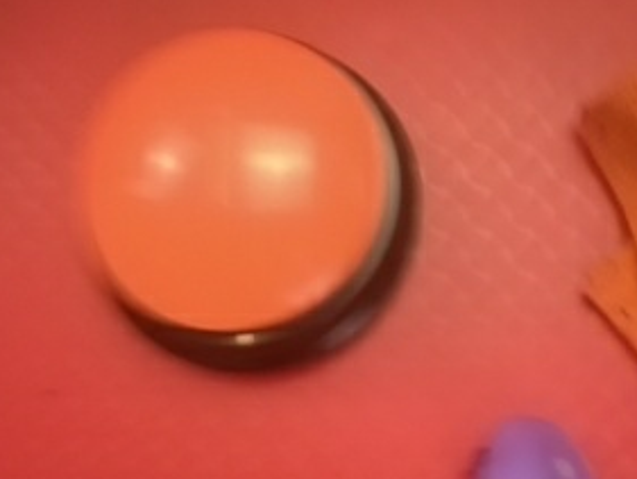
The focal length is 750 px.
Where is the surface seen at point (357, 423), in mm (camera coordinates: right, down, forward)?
(9, 47, 192)

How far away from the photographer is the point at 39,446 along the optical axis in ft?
0.661

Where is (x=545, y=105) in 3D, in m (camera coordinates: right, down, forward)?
(0.062, -0.037, 0.206)

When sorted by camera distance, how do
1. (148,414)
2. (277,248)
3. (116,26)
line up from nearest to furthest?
(277,248), (148,414), (116,26)

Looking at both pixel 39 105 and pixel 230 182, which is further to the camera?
pixel 39 105

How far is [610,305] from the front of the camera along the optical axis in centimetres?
18.5

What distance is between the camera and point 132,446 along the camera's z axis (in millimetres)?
198

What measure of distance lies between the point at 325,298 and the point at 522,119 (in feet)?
0.263

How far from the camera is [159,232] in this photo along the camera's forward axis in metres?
0.174

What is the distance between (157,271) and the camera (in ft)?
0.568

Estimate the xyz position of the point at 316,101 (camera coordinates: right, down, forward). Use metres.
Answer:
(0.000, -0.031, 0.177)

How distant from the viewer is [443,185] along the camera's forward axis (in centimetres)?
20.4

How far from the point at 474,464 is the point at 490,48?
0.375 feet

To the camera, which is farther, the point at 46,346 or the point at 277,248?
the point at 46,346

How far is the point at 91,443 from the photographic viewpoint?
200 mm

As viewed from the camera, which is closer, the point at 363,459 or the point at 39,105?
the point at 363,459

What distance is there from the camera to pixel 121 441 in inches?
7.83

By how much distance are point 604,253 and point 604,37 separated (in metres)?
0.062

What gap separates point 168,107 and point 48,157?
0.060 metres

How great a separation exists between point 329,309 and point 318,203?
0.024 m

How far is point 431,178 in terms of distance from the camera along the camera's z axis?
0.673 ft

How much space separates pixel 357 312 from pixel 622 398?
0.239 ft

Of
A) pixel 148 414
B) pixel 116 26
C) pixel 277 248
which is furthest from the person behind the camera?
pixel 116 26
